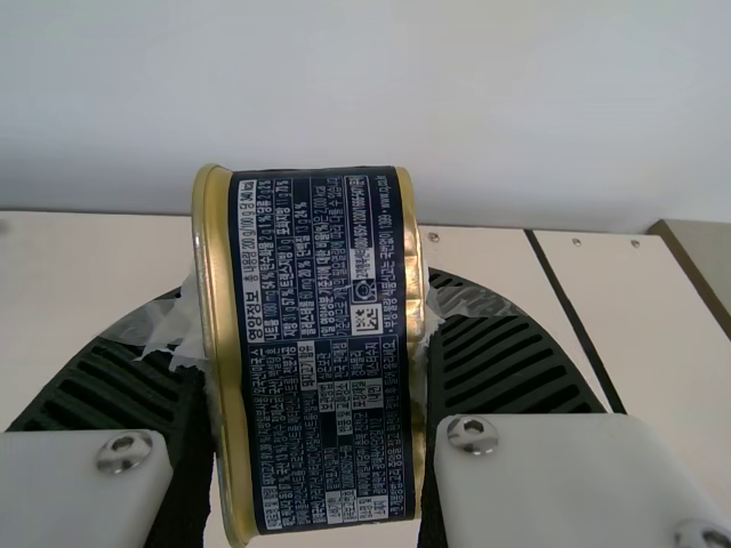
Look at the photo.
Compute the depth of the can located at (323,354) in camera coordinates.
roughly 96 mm
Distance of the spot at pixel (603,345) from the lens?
roughly 535 mm
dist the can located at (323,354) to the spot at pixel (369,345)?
roughly 10 mm
